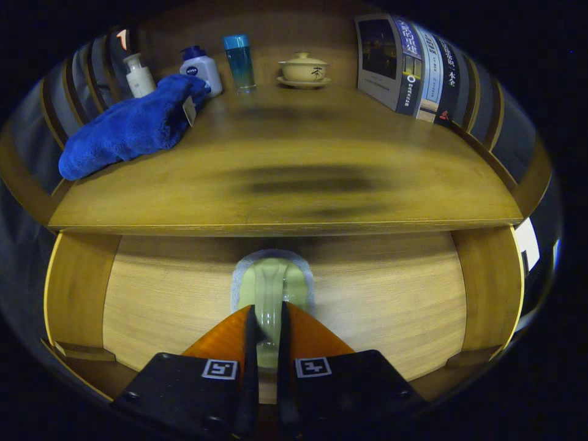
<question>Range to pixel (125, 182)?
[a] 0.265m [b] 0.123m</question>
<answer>b</answer>
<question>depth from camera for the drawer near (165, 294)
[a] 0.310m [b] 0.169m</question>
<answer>b</answer>
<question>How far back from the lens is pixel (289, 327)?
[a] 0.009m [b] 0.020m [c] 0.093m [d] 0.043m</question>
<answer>c</answer>
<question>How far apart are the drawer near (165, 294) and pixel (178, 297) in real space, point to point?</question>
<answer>0.018m</answer>
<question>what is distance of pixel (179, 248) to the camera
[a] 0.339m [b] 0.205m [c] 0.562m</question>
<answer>b</answer>
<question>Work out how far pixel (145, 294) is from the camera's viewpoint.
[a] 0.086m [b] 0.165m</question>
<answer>b</answer>
